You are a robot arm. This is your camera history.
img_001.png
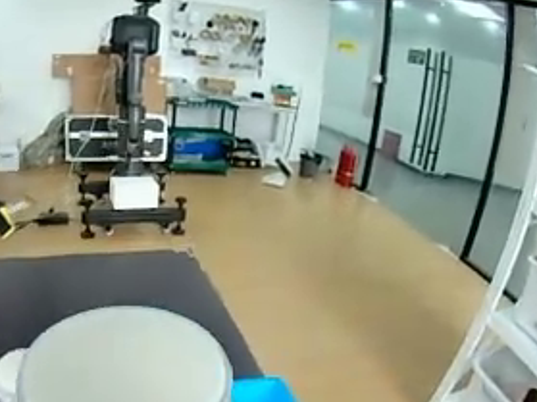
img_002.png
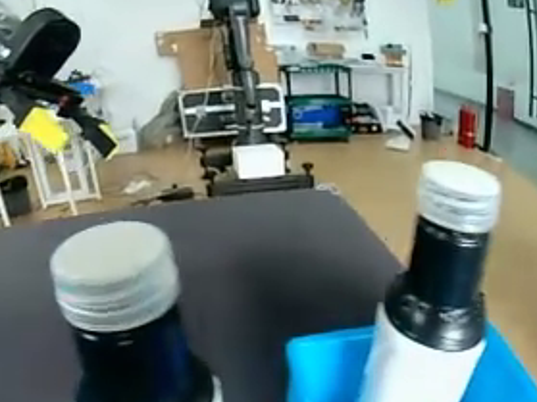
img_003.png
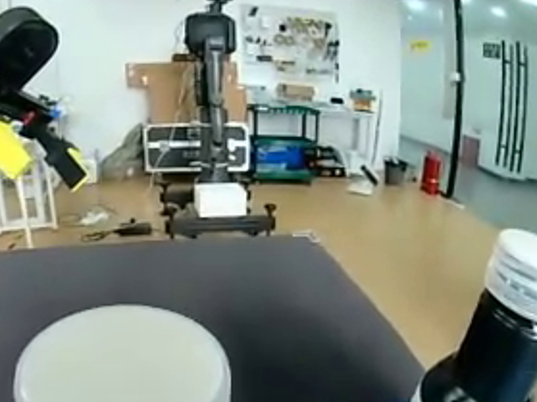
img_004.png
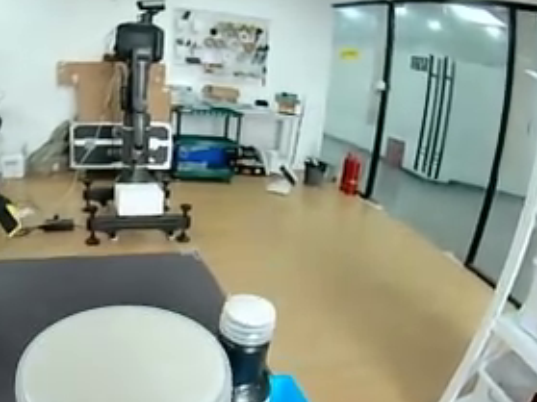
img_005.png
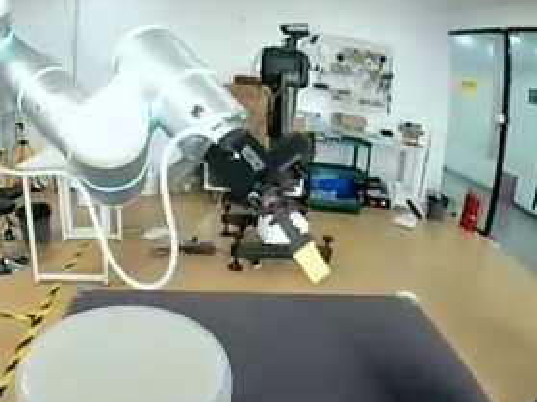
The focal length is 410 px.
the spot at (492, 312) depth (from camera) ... 2.55m
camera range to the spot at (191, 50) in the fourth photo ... 4.35m
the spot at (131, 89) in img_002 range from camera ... 4.08m
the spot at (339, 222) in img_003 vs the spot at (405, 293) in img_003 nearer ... the spot at (405, 293) in img_003
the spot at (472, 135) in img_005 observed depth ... 4.47m
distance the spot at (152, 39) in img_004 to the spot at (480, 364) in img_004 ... 2.42m
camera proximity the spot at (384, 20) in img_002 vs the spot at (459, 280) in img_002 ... the spot at (459, 280) in img_002
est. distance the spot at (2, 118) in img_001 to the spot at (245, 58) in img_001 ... 2.79m
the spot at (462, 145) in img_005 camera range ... 4.67m
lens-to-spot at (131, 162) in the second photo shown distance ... 3.55m
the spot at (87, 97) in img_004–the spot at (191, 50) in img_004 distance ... 1.29m
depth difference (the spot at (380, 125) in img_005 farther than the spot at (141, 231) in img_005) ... 1.74m
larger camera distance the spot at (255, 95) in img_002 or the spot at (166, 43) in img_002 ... the spot at (166, 43) in img_002
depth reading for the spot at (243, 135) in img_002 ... 2.62m
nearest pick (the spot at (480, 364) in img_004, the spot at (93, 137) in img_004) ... the spot at (480, 364) in img_004
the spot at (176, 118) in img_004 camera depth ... 4.04m
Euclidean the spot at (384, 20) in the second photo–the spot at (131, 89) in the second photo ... 3.01m
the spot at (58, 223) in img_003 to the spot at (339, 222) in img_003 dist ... 2.10m
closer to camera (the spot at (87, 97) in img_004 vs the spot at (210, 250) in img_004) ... the spot at (210, 250) in img_004
